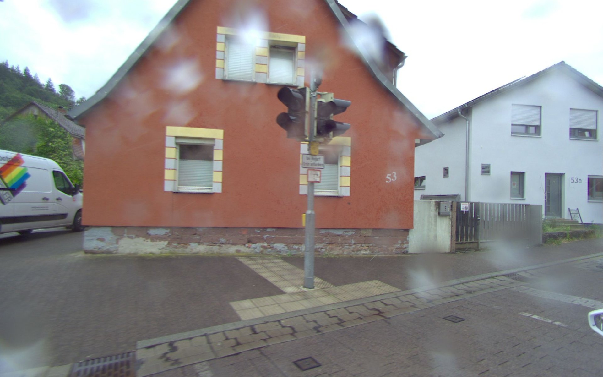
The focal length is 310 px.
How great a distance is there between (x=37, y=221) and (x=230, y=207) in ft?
21.6

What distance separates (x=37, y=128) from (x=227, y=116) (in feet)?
105

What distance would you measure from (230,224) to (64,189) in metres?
7.29

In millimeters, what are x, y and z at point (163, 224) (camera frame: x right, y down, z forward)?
(-3119, 729, 6888)

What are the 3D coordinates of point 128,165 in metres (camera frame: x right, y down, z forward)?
(-3.82, -0.52, 6.74)

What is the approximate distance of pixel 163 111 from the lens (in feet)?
22.4

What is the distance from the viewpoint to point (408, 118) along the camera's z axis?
308 inches

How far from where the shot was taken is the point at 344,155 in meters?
7.56

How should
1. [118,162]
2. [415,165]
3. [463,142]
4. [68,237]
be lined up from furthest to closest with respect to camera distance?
[415,165], [463,142], [68,237], [118,162]

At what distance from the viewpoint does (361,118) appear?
7620mm

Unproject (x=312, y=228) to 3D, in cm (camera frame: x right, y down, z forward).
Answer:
(21, 87, 745)

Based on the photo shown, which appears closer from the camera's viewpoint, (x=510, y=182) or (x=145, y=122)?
(x=145, y=122)

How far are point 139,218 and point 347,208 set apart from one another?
4.72 metres

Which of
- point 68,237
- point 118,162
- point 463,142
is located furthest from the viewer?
point 463,142

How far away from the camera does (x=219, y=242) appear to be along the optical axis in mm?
7075

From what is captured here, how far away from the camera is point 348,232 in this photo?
7.60m

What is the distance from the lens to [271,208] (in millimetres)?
7236

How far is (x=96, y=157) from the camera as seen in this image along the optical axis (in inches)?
261

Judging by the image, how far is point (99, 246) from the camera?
262 inches

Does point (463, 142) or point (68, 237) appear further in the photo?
point (463, 142)

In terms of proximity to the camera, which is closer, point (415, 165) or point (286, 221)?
point (286, 221)

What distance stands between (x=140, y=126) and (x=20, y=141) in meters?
31.8

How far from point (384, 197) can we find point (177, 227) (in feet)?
16.2
